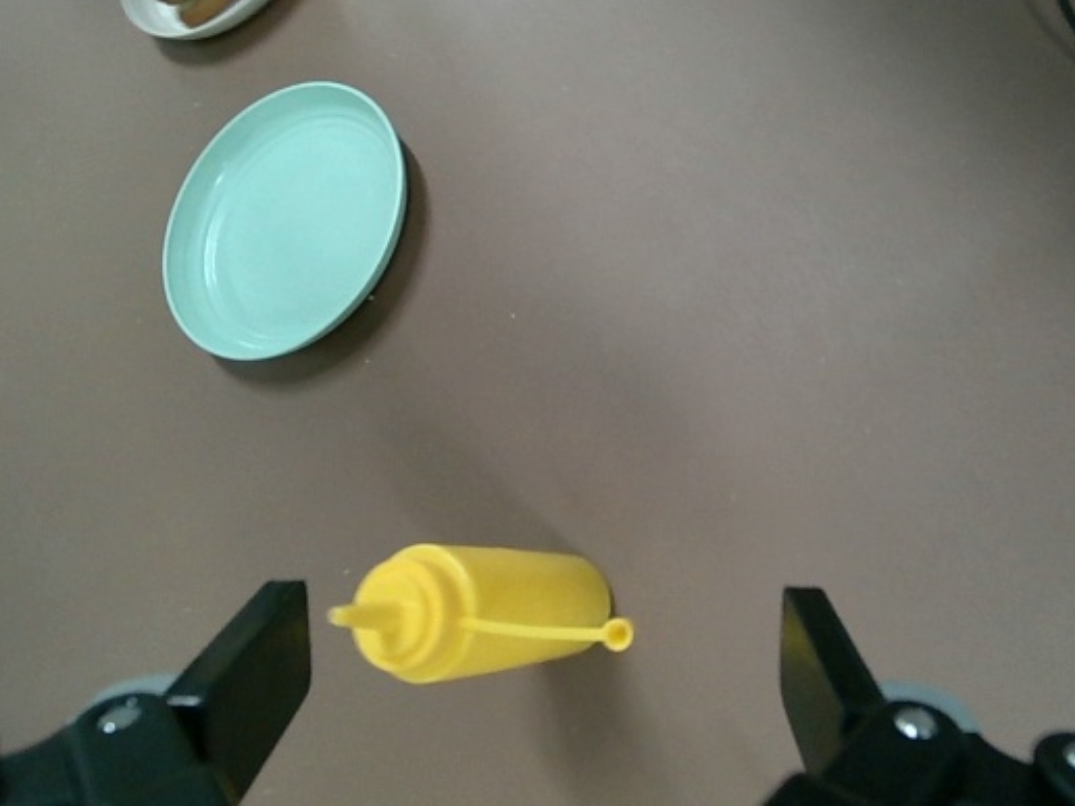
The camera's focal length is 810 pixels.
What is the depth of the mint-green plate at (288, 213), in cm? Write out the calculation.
Actual size ≈ 19.5 cm
Edge pixels: (203, 346), (369, 98)
Size in the image = sqrt((369 - 203)^2 + (346 - 98)^2) = 298 px
Depth = focal length * actual size / size in the image = 810 * 19.5 / 298 = 53.0 cm
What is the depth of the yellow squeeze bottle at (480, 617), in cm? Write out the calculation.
Actual size ≈ 4.5 cm
Edge pixels: (468, 547), (489, 670)
Size in the image = sqrt((489 - 468)^2 + (670 - 547)^2) = 125 px
Depth = focal length * actual size / size in the image = 810 * 4.5 / 125 = 29.2 cm
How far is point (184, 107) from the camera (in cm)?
64.3
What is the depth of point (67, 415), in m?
0.59
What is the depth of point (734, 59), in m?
0.47
